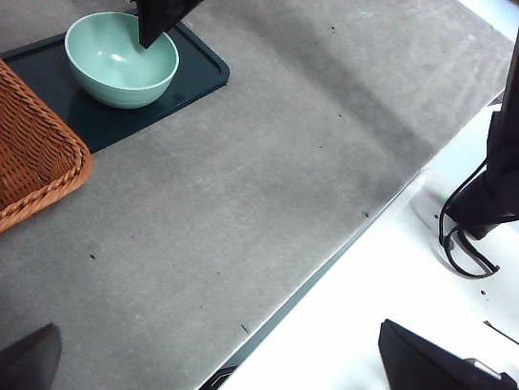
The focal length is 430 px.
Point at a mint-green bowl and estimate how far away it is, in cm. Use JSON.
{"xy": [124, 75], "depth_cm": 52.8}
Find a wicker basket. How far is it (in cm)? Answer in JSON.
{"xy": [44, 159], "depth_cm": 41.4}
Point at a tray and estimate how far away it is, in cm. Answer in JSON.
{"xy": [41, 62], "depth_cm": 50.8}
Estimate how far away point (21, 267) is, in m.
0.38
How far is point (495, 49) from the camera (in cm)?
81.9
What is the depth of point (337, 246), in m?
0.49
